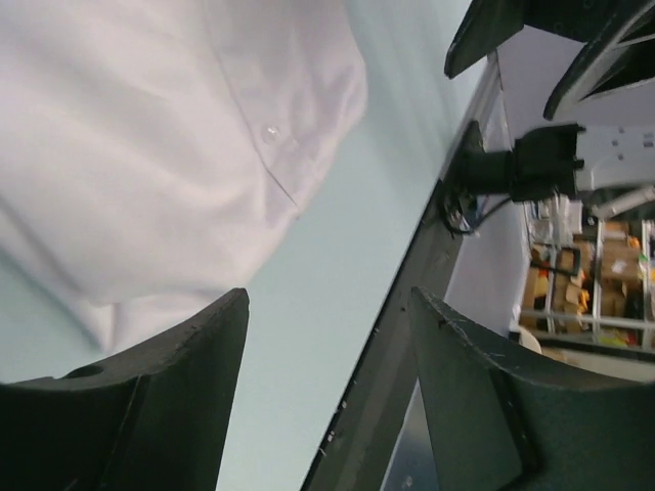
Relative to the gripper, how far over to the left or right is the white cloth at [174, 128]?
[A] right by 6.9 cm
[B] left by 6.9 cm

B

How far ahead of the fingertips is the white cloth at [174, 128], measured along the gripper's pointing direction?
[A] 1.7 cm
[B] 0.8 cm
[C] 7.6 cm
[D] 3.5 cm

C

